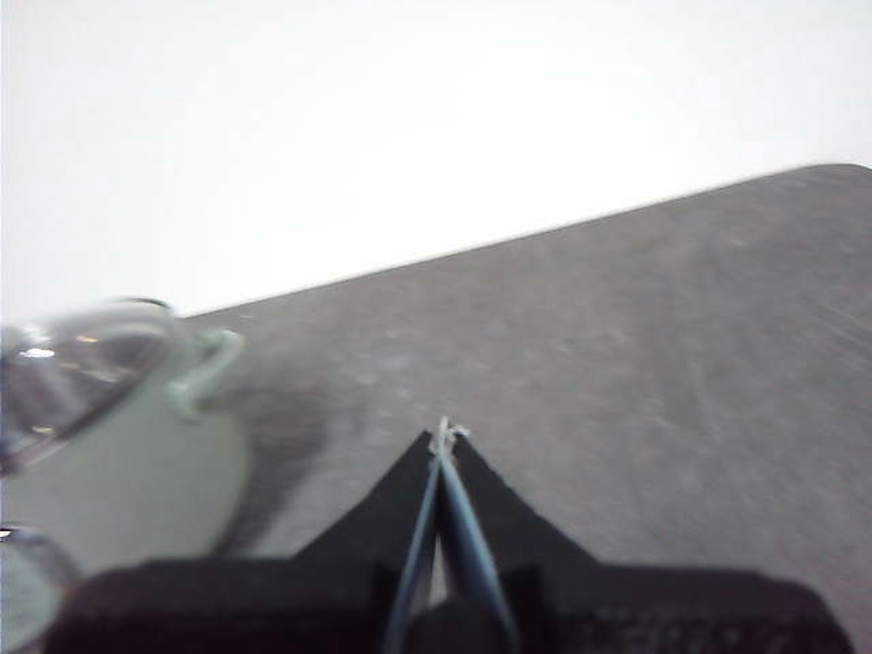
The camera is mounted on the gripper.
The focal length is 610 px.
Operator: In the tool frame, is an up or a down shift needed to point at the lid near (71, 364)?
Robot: down
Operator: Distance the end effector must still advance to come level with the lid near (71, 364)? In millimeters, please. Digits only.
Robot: 282
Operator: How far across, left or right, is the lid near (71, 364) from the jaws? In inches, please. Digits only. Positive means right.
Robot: -10
